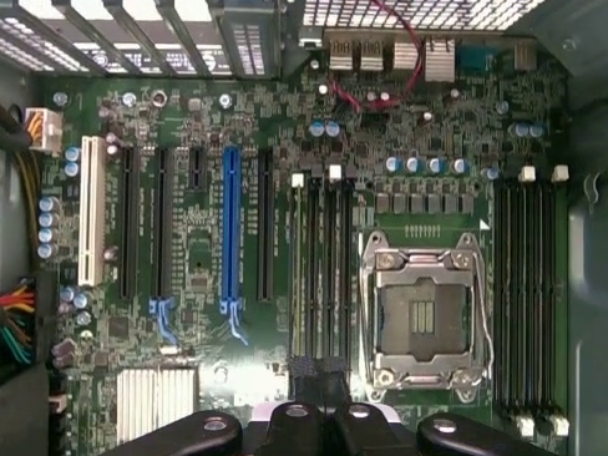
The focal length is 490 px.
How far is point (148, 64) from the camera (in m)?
0.278
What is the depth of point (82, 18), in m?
0.210
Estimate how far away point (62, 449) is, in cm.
29.2
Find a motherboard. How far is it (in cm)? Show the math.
Location: (246, 236)
Endpoints: (45, 263), (565, 246)
Span in the image = √((565 - 45)² + (263 - 246)²) = 520 px
Physical span ≈ 32.2 cm
Distance from the camera = focal length · physical span / span in the image = 490 · 32.2 / 520 = 30.3 cm
